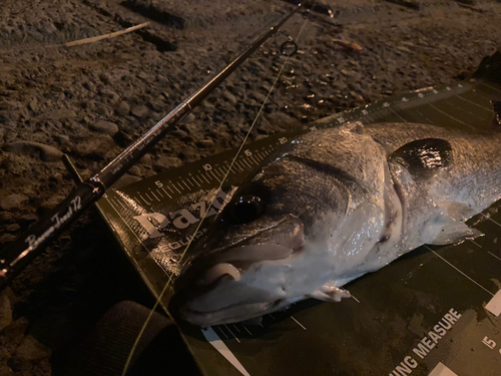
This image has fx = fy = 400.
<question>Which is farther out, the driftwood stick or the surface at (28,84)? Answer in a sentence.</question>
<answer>Comparing the driftwood stick with the surface at (28,84), the object at greater depth is the driftwood stick.</answer>
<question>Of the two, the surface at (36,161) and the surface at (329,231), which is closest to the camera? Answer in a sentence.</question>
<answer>Of the two, the surface at (36,161) and the surface at (329,231), the one nearest the camera is the surface at (329,231).</answer>
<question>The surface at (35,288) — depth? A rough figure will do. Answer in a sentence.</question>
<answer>From where the picture was taken, the surface at (35,288) is about 28 cm away.</answer>
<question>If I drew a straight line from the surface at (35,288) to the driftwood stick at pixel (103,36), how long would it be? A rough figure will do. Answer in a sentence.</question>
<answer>The surface at (35,288) and the driftwood stick at pixel (103,36) sit about 41 cm from each other.</answer>
